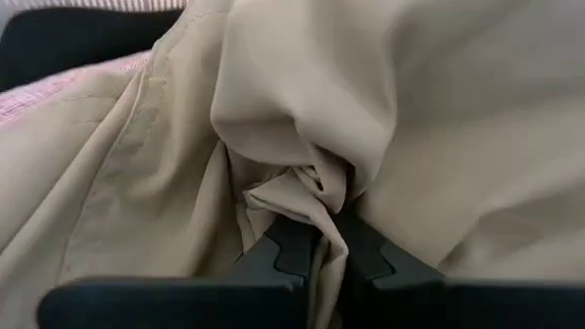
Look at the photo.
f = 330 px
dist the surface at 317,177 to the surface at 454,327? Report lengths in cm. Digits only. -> 6.1
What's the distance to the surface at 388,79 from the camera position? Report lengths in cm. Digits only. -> 9.7
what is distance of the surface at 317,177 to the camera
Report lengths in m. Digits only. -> 0.095
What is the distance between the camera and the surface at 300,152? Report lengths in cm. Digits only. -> 9.7
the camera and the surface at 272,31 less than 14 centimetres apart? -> yes
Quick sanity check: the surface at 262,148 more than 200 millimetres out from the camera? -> no
